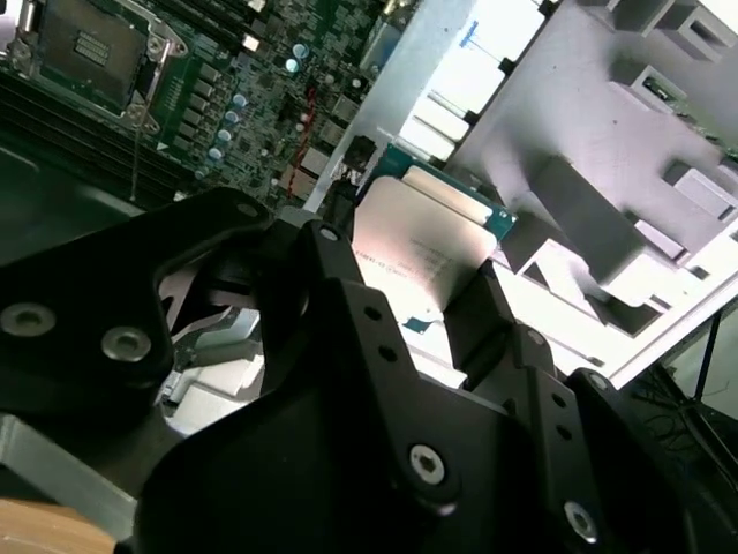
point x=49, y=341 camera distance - 61 millimetres
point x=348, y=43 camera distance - 276 millimetres
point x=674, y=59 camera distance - 291 millimetres
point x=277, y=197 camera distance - 329 millimetres
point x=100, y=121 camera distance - 300 millimetres
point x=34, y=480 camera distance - 62 millimetres
